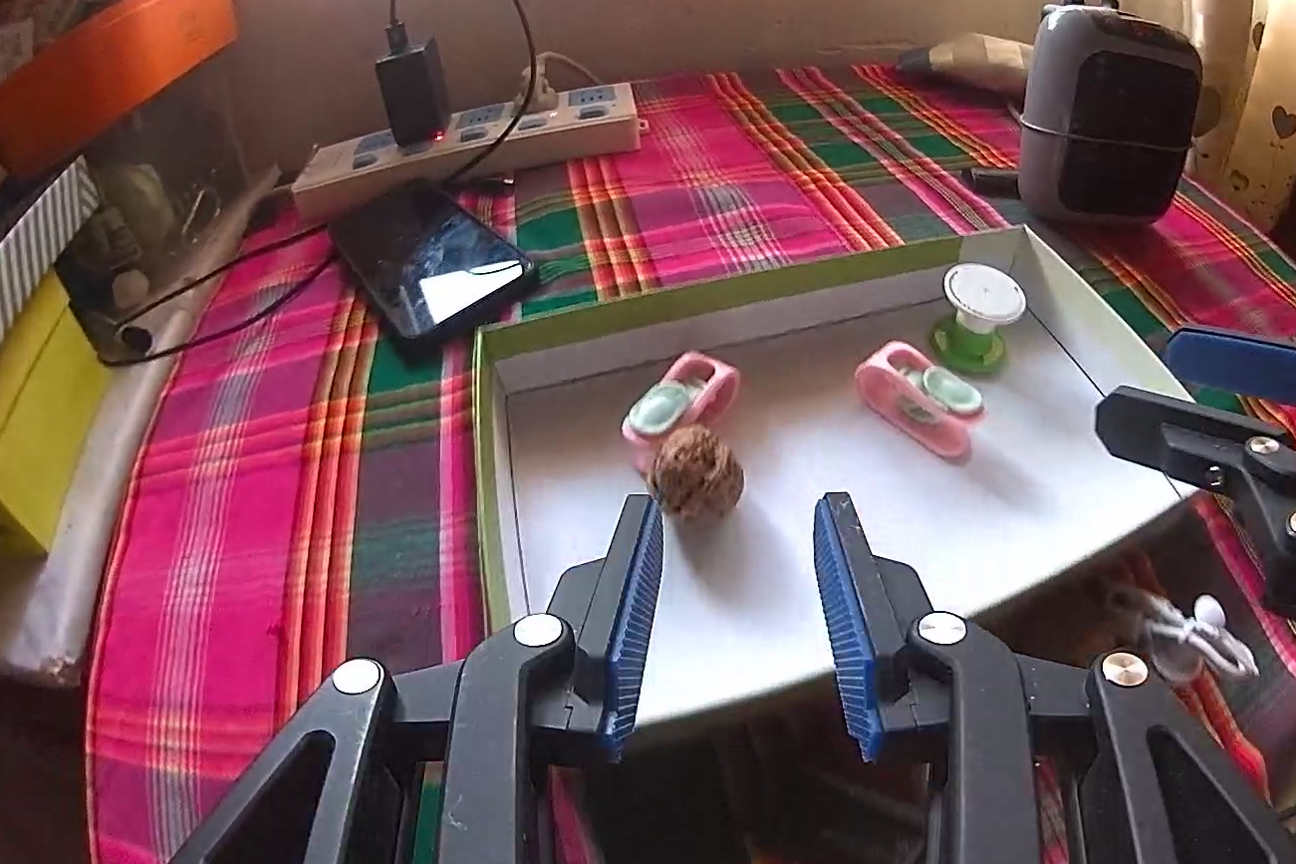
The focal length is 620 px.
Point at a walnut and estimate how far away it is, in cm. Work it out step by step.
Position in the image: (694, 478)
Endpoints: (670, 435), (719, 515)
Size in the image = √((719 - 670)² + (515 - 435)²) = 94 px
True size ≈ 2.8 cm
Depth = focal length · true size / size in the image = 620 · 2.8 / 94 = 18.5 cm
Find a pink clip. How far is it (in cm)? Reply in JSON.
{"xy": [699, 375], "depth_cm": 22.1}
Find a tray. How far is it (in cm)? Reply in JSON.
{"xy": [1037, 505], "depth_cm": 19.7}
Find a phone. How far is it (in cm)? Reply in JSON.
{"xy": [434, 271], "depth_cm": 28.3}
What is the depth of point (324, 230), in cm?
34.0
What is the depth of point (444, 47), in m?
0.45
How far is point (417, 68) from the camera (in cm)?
33.5
